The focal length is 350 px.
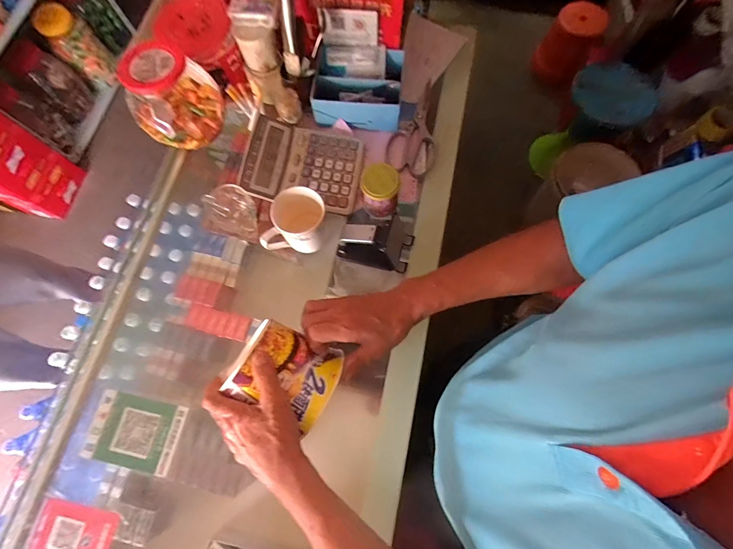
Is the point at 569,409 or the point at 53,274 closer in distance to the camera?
the point at 569,409

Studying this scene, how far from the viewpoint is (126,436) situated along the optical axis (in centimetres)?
52.9

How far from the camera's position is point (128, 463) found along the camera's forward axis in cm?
52.0

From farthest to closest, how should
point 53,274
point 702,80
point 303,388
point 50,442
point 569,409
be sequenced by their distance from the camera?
point 702,80, point 53,274, point 50,442, point 303,388, point 569,409

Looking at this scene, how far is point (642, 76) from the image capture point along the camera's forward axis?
1.535 m

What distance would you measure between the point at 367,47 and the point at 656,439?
0.662m

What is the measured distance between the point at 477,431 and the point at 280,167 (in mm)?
505

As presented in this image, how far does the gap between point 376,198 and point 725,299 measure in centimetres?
43.1

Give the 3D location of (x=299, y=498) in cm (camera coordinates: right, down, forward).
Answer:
(-6.6, 22.2, 34.4)

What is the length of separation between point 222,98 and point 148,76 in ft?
0.398

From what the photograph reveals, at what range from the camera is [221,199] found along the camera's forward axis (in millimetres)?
586

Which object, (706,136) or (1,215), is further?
(1,215)

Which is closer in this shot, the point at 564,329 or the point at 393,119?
the point at 564,329

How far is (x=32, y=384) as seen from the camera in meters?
1.017

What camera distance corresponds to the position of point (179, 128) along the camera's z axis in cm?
61.0

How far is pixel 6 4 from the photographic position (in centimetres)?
131.1

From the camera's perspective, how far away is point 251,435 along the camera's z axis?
37.4 cm

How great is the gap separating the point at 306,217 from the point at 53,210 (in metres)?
1.668

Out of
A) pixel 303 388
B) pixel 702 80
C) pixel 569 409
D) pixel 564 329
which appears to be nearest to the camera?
pixel 569 409

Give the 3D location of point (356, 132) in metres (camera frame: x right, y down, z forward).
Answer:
(-0.018, -0.262, 0.644)

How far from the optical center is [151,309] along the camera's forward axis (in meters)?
0.883

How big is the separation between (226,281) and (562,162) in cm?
149.6

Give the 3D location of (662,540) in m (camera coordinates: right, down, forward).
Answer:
(0.141, 0.127, 0.165)
